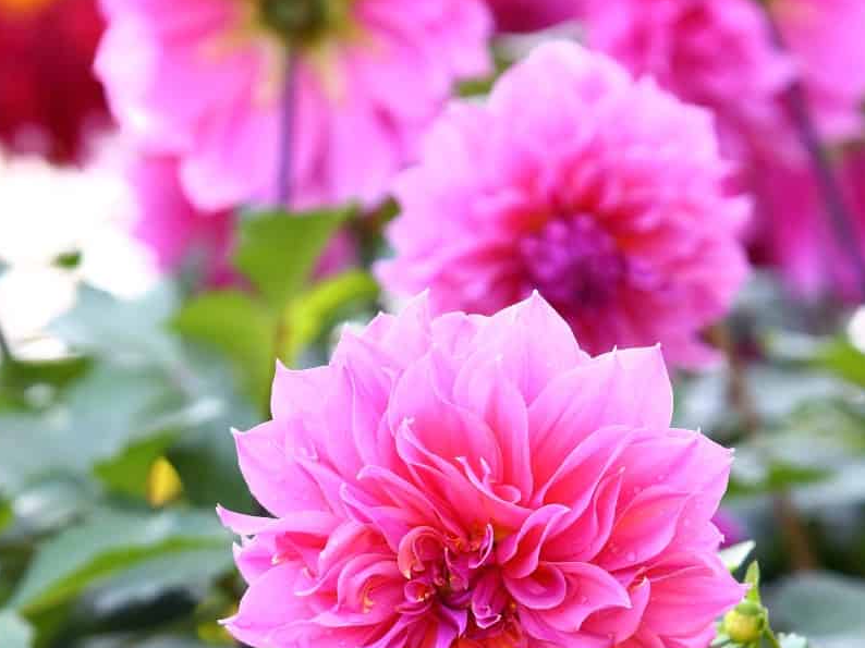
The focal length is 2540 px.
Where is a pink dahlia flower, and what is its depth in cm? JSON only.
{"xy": [478, 543], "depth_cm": 64.7}
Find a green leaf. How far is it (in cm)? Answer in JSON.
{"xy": [110, 551], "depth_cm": 92.0}
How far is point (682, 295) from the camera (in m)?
0.874
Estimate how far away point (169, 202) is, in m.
1.278
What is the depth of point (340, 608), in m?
0.637
